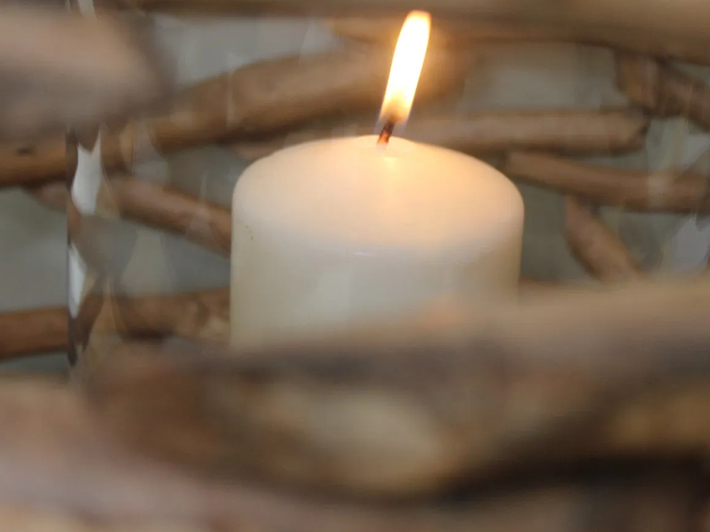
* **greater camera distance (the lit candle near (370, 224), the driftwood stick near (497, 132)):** driftwood stick
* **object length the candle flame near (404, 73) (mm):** 32
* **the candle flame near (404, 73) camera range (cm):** 39.5
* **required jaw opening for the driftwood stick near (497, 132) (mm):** 10
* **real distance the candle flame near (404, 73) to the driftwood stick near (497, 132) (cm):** 7.1
